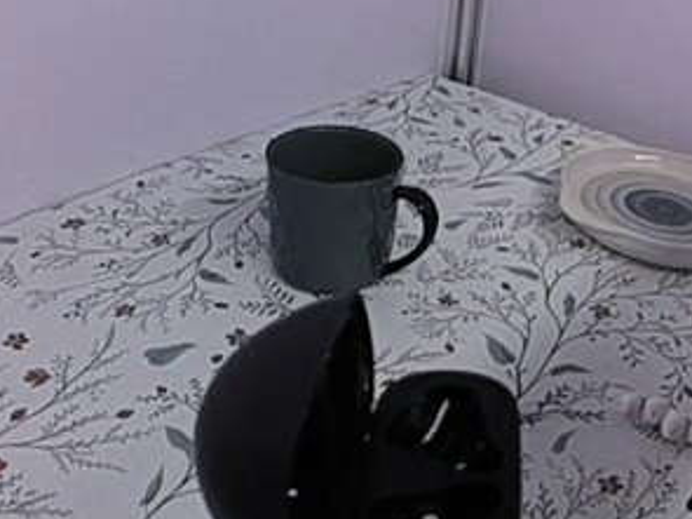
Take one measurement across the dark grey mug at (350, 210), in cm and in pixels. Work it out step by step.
Physical span ≈ 10.6 cm
Endpoints: (270, 210), (435, 210)
Span in the image = 435 - 270 = 165 px
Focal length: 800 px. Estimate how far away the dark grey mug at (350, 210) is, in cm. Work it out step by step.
Distance from the camera = focal length * physical span / span in the image = 800 * 10.6 / 165 = 51.4 cm
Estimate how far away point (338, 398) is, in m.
0.09
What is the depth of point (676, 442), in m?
0.43
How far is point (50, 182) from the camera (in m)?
0.59
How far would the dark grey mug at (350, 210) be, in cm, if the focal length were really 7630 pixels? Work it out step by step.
Distance from the camera = focal length * physical span / span in the image = 7630 * 10.6 / 165 = 490.2 cm
